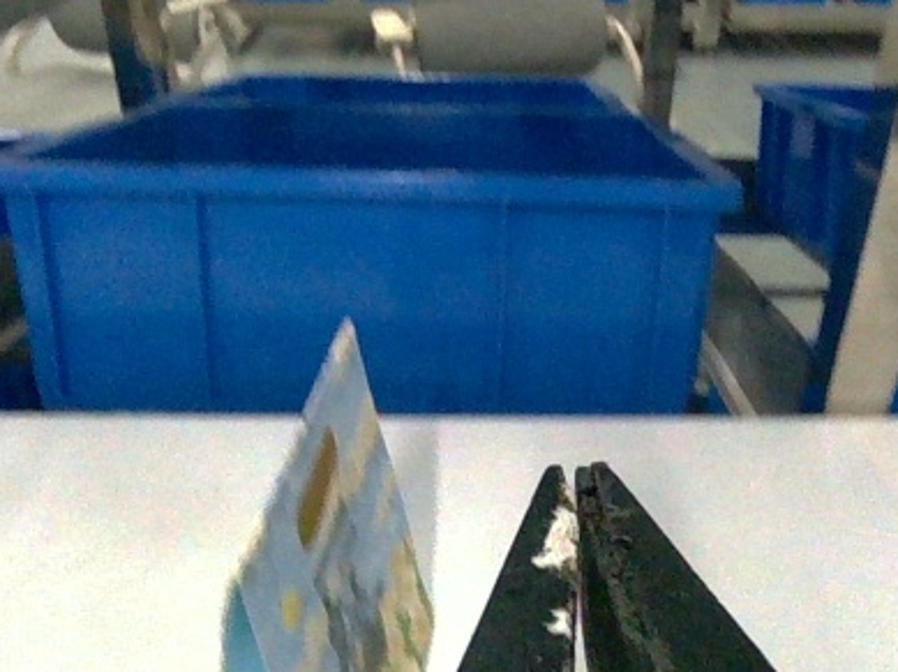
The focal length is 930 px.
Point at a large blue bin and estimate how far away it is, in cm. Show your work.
Position in the image: (511, 257)
Opposite edges: (18, 254), (708, 261)
Apparent size = √((708 - 18)² + (261 - 254)²) = 690 px
Real size ≈ 43.2 cm
Distance from the camera = focal length × real size / apparent size = 930 × 43.2 / 690 = 58.2 cm
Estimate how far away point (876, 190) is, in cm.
47.9
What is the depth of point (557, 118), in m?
0.907
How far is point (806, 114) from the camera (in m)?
1.031
